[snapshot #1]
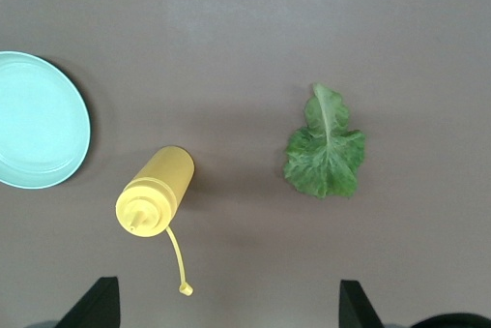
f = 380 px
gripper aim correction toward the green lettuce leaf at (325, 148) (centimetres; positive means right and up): (11.1, 2.1)
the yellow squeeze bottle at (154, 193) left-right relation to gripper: left
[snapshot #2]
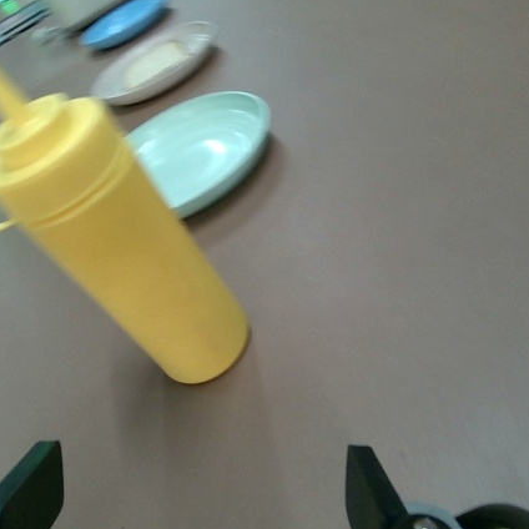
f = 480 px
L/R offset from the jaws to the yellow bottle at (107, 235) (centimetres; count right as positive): -4.9
